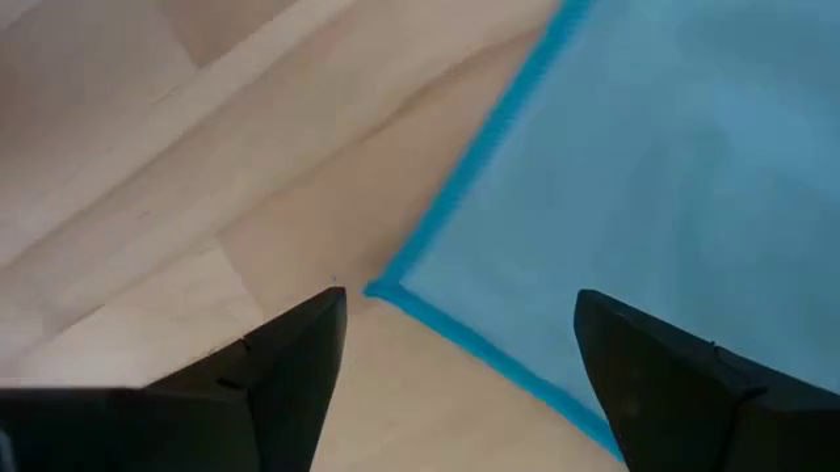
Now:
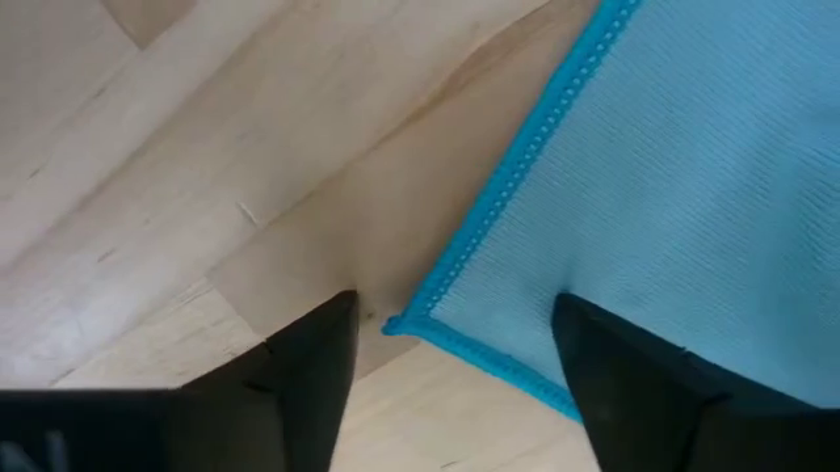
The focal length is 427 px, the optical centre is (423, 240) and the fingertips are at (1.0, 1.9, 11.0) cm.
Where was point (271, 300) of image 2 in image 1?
[265, 262]
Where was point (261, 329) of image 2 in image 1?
[252, 285]
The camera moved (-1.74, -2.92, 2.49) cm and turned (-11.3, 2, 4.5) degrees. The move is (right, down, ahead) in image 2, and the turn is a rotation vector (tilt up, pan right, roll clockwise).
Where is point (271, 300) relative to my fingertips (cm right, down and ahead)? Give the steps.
In image 1: (265, 262)
Lens distortion: small
Without the rotation = (265, 262) rotated by (11.3, -2, -4.5) degrees = (246, 190)
Disparity in y = 190 − 300 = -110 px
Pixels from centre = 190 − 240 = -50 px
Depth = (focal length × move down − pixels from centre × move ahead) ÷ disparity = (427 × (-2.92) − (-50) × 2.49) ÷ (-110) = (-1246.84 − (-124.5)) ÷ (-110) = -1122.34 ÷ (-110) = 10.2 cm
Right of the camera = (x − centre x) × depth ÷ focal length = (271 − 423) × 10.2 ÷ 427 = -3.6 cm
Down from the camera = (y − centre y) × depth ÷ focal length = (300 − 240) × 10.2 ÷ 427 = 1.4 cm
From the fingertips = (right, down, depth) − fingertips = (-3.6, 1.4, 10.2) − (1.0, 1.9, 11.0) = (-4.6, -0.5, -0.8) cm
Between the fingers? maybe
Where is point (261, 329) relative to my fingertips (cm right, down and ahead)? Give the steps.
In image 1: (252, 285)
Lens distortion: small
Without the rotation = (252, 285) rotated by (11.3, -2, -4.5) degrees = (236, 215)
Disparity in y = 215 − 329 = -114 px
Pixels from centre = 215 − 240 = -25 px
Depth = (focal length × move down − pixels from centre × move ahead) ÷ disparity = (427 × (-2.92) − (-25) × 2.49) ÷ (-114) = (-1246.84 − (-62.25)) ÷ (-114) = -1184.59 ÷ (-114) = 10.4 cm
Right of the camera = (x − centre x) × depth ÷ focal length = (261 − 423) × 10.4 ÷ 427 = -3.9 cm
Down from the camera = (y − centre y) × depth ÷ focal length = (329 − 240) × 10.4 ÷ 427 = 2.2 cm
From the fingertips = (right, down, depth) − fingertips = (-3.9, 2.2, 10.4) − (1.0, 1.9, 11.0) = (-4.9, 0.3, -0.6) cm
Between the fingers? maybe
